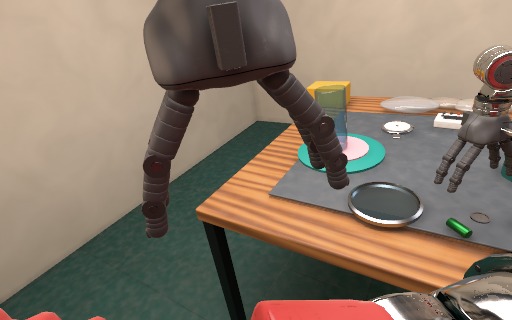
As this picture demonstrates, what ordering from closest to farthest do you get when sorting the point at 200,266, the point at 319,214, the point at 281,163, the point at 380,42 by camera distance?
the point at 319,214 → the point at 281,163 → the point at 200,266 → the point at 380,42

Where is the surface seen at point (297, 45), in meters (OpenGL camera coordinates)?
(0.438, 1.209, -3.052)

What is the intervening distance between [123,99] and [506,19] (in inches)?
114.53

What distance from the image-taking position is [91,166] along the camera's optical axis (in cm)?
203.8

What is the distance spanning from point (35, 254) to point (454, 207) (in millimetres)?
2239

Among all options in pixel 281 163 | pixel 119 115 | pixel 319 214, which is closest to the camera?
pixel 319 214

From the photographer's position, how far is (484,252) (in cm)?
68.9

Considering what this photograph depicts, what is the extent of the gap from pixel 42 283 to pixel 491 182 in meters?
2.350

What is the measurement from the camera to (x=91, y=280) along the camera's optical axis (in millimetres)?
1763

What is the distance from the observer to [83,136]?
1963 mm

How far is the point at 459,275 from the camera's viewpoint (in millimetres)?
645

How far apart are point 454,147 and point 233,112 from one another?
2856 mm

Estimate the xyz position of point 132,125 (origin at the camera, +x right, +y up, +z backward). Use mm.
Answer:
(-968, 270, -2265)

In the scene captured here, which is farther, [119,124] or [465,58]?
[465,58]

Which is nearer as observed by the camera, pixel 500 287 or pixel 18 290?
pixel 500 287

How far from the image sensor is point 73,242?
2009mm

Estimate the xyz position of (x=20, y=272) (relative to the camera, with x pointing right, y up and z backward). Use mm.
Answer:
(-1438, -687, -1764)

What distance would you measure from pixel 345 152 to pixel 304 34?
2.228 metres

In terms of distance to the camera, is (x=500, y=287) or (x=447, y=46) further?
(x=447, y=46)

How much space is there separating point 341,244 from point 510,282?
2.072ft

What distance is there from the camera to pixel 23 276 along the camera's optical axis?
1.781 meters

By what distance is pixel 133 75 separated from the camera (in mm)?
2210

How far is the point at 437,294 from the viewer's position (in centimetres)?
18.8
